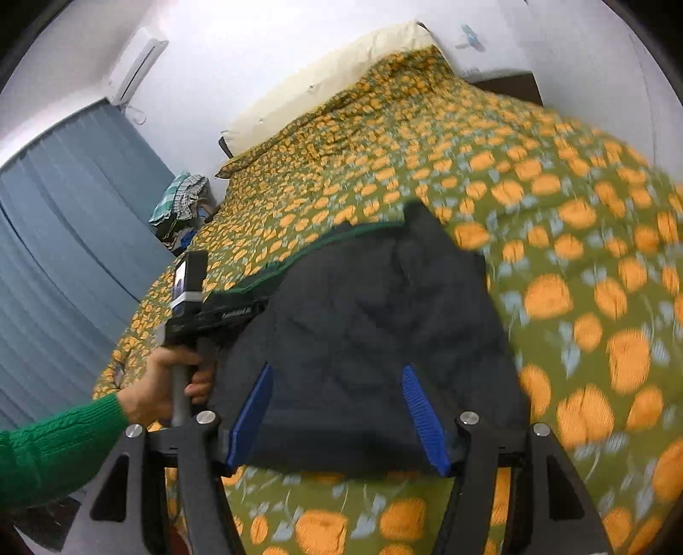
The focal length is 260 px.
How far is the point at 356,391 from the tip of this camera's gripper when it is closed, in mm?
78

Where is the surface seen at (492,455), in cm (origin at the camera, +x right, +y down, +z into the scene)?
(4.4, 4.5, 5.5)

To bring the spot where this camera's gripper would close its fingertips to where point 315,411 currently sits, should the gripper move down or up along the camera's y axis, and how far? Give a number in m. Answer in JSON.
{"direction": "down", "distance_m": 0.057}

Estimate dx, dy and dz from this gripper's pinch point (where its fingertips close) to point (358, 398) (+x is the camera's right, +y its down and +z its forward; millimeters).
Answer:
(15, 42, 61)

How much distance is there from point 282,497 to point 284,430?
0.09 m

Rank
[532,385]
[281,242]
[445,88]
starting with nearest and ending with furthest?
[532,385] → [281,242] → [445,88]

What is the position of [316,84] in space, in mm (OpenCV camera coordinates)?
(-127, -1279, 1204)

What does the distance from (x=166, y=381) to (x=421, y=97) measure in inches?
54.65

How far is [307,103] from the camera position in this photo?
1.28 m

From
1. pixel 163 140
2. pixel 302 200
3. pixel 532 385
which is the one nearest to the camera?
pixel 532 385

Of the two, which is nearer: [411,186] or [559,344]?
[559,344]

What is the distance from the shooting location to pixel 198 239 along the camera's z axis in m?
1.32

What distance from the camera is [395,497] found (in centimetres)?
16.2

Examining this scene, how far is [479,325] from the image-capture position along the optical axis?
6.61 inches

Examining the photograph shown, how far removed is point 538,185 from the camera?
9.51 inches

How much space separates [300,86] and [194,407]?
1744 millimetres

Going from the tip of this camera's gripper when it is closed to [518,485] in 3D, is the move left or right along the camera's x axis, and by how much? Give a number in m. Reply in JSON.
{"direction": "right", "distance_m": 0.056}

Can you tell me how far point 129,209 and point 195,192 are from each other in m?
0.63

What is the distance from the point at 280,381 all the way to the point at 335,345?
65mm

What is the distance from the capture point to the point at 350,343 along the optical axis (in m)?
0.23

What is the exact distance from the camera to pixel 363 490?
0.589 ft

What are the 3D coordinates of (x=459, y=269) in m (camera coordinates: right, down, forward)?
(0.105, -0.023, 0.209)

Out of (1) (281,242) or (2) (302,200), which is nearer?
(1) (281,242)

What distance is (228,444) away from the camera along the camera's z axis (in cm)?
6.6

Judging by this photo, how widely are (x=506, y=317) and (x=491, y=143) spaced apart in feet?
1.15

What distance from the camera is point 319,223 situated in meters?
0.52

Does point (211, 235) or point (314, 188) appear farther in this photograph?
point (211, 235)
